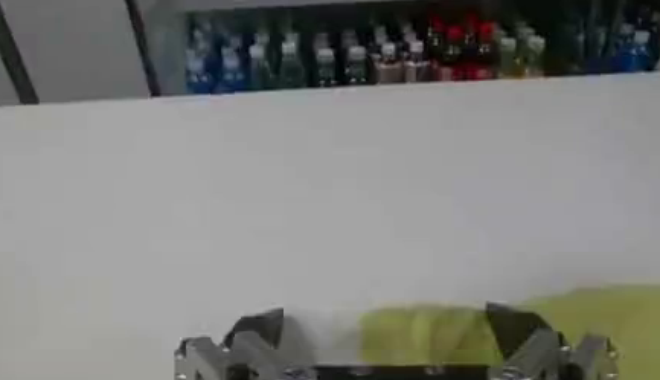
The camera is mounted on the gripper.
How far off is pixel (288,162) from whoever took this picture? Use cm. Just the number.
35.8

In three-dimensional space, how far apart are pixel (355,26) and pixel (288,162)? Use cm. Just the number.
102.5

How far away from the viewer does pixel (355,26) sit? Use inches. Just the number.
51.0

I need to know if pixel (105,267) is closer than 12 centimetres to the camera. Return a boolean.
false

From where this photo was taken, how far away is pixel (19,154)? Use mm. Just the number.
389

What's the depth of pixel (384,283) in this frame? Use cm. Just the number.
25.4

